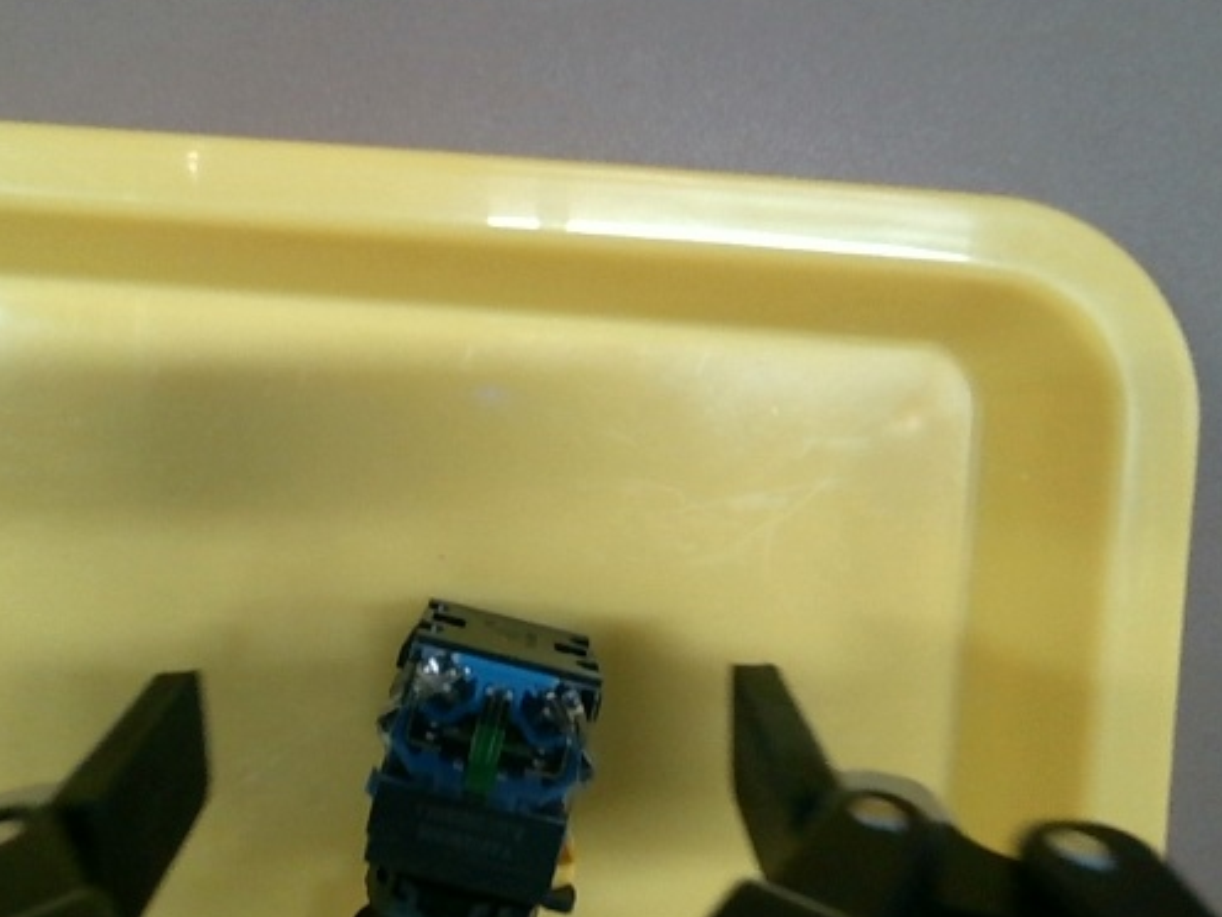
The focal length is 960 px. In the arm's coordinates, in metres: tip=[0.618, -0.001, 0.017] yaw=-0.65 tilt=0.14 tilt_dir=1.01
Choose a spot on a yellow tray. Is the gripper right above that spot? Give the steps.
Yellow tray: pixel (109, 407)
Where the gripper would land: (470, 708)
Offset right in the picture ≈ -0.070 m
Offset up in the picture ≈ 0.051 m
Picture right, in the arm's axes = (cos(yaw), sin(yaw)) = (cos(-0.65), sin(-0.65)) = (0.796, -0.605)
Picture up, in the arm's axes = (-sin(yaw), cos(yaw)) = (0.605, 0.796)
Move = offset right × picture right + offset up × picture up = -0.070 × (0.796, -0.605) + 0.051 × (0.605, 0.796) = (-0.025, 0.083) m
Goal = tip + move = (0.618, -0.001) + (-0.025, 0.083) = (0.593, 0.082) m
Distance to move = √((-0.025)² + 0.083²) = 0.087 m
Lined up (within 0.02 m)? 0.087 ≥ 0.02, so no
